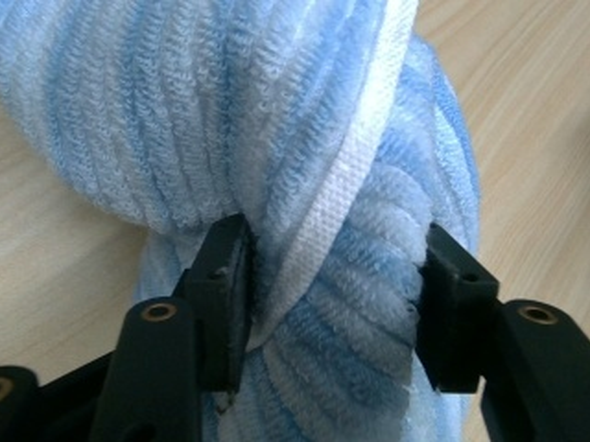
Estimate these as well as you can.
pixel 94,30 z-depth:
99 mm.
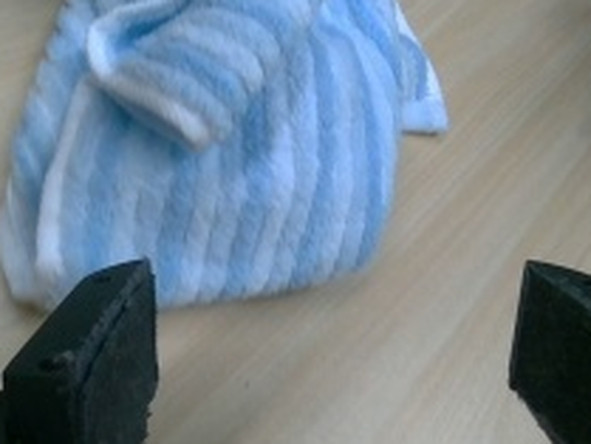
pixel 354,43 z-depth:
178 mm.
